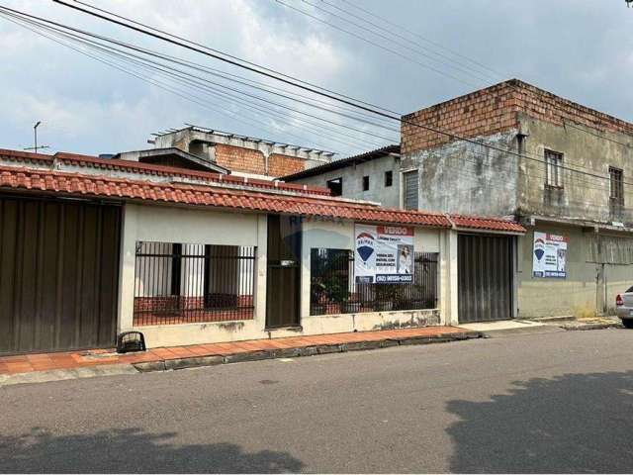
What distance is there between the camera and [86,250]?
8875 mm

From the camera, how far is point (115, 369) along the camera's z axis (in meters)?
7.81

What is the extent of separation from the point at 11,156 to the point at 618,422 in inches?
552

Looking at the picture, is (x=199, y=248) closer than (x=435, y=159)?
Yes

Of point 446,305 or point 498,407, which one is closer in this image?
point 498,407

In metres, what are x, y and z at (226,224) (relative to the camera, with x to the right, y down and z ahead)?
(-1.83, -0.27, 10.30)

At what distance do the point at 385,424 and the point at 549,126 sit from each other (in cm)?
1572

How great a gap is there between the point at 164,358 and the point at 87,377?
1.35 m

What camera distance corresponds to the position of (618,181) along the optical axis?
67.0ft

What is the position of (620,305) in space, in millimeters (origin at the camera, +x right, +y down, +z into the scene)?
(9530, 2123, 15820)

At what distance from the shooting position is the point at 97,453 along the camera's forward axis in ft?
13.8

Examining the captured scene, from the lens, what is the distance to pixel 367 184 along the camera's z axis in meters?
23.6

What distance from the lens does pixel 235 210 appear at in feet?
33.3

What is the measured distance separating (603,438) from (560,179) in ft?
49.5

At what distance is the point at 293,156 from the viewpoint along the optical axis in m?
40.4

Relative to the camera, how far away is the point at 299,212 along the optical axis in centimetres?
1091

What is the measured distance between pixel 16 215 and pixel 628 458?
882 centimetres

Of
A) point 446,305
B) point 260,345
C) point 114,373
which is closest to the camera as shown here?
point 114,373

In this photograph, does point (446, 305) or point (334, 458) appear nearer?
point (334, 458)

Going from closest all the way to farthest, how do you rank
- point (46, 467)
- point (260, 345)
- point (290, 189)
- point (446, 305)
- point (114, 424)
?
point (46, 467), point (114, 424), point (260, 345), point (446, 305), point (290, 189)

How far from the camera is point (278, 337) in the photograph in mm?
10758

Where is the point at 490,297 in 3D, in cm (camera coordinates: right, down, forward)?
(524, 181, 1523)

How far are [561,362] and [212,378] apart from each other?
5.94 metres
